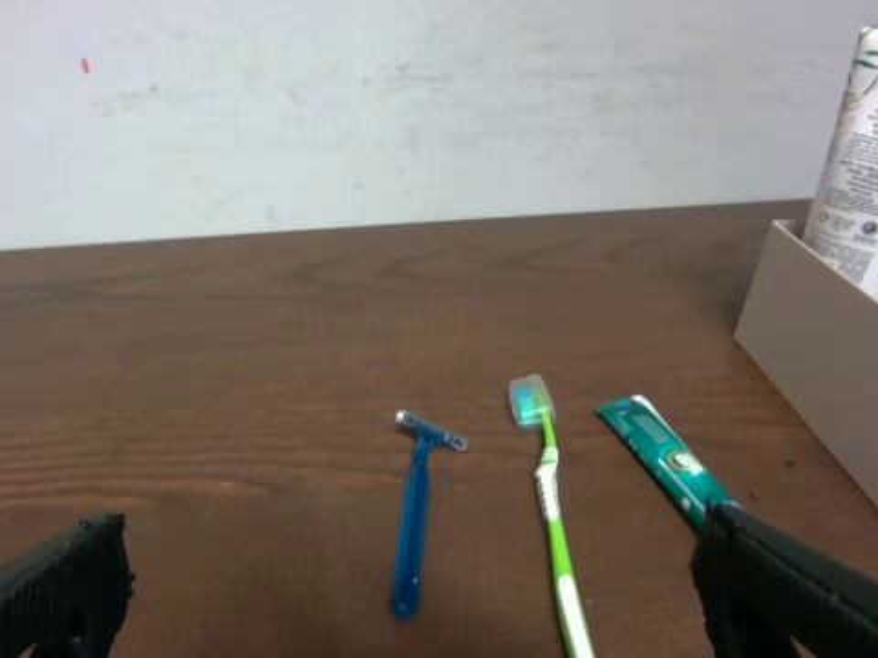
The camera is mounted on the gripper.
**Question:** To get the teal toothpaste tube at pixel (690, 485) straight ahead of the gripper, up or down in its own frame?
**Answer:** down

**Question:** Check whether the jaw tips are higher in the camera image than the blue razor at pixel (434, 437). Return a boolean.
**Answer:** false

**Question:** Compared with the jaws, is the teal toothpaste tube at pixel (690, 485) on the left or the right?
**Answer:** right

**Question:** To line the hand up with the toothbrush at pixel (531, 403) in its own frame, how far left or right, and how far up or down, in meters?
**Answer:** right by 0.080 meters; down by 0.125 meters

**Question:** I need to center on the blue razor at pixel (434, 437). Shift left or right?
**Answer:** right

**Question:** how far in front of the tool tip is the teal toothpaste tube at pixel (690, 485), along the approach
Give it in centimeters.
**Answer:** 16.2 centimeters

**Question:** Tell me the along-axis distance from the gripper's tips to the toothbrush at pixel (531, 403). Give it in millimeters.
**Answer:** 233 millimeters

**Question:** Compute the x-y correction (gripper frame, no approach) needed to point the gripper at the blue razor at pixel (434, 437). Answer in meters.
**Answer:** right by 0.021 meters; down by 0.138 meters

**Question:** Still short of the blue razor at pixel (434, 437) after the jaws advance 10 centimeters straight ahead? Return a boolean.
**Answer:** true

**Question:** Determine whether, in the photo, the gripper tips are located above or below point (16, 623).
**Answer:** above

